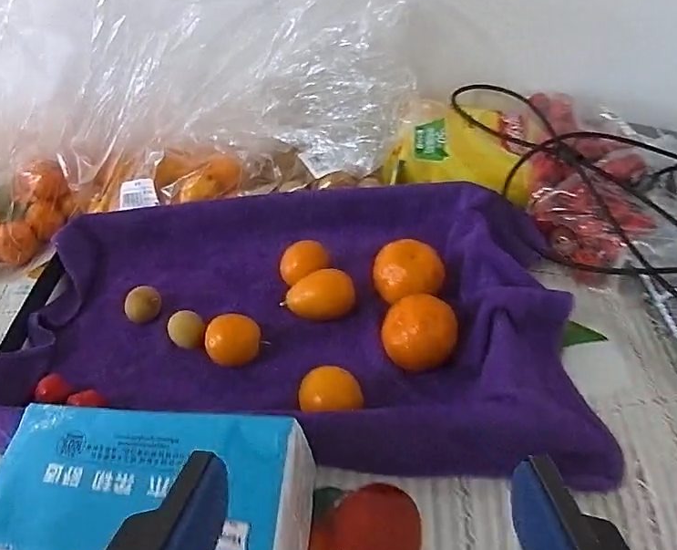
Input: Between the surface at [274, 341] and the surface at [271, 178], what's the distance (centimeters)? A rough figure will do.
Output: 15 cm.
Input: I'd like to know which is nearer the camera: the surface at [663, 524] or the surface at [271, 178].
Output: The surface at [663, 524].
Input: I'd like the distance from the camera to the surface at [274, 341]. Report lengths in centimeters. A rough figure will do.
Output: 35 cm.
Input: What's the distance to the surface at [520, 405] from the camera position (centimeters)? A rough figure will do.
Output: 25 cm.
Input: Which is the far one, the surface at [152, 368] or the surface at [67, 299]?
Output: The surface at [67, 299].
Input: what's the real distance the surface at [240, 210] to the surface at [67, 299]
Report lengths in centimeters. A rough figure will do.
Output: 15 cm.
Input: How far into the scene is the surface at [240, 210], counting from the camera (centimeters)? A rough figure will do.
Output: 43 cm.
